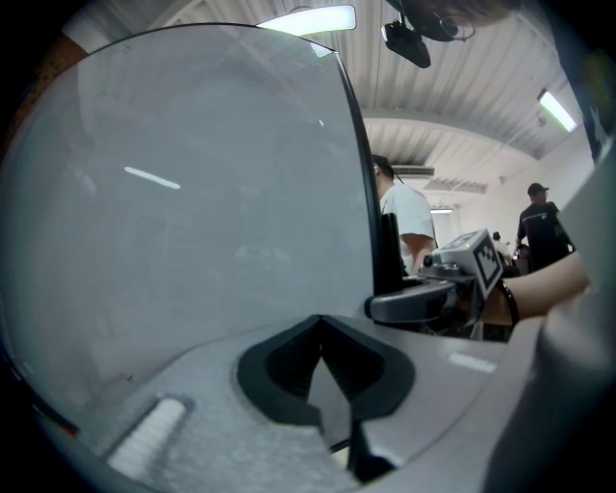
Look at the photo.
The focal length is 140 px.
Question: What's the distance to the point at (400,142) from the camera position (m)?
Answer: 1.60 metres.

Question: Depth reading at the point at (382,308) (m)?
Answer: 0.13 metres.

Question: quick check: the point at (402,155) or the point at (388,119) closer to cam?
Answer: The point at (388,119).

